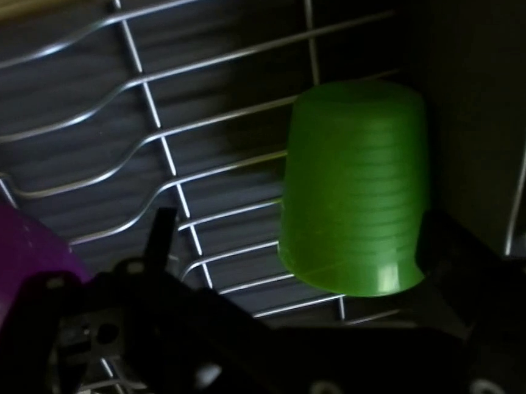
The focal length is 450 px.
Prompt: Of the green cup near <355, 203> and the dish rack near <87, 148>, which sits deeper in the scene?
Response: The dish rack

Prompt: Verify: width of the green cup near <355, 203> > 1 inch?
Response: Yes

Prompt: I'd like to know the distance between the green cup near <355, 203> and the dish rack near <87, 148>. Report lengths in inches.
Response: 5.5 inches

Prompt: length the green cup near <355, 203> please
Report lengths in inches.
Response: 3.9 inches

